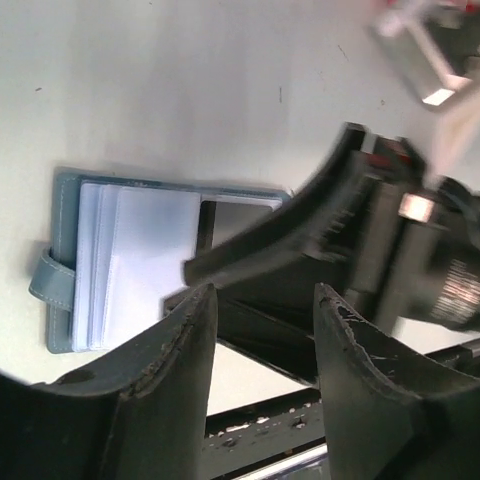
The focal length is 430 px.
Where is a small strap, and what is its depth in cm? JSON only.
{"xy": [52, 282], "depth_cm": 22.5}
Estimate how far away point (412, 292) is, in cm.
17.6
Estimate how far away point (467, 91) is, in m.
0.153
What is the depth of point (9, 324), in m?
0.231
